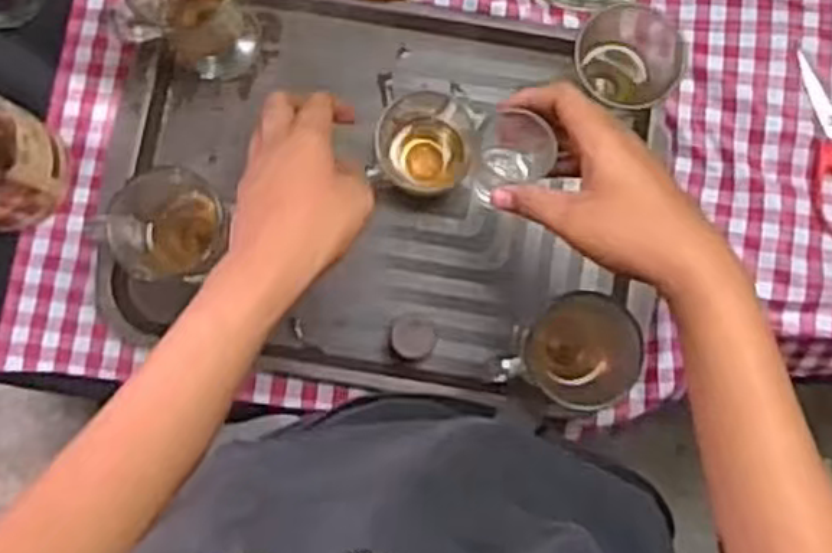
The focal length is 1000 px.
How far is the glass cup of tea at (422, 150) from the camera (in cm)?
77.3
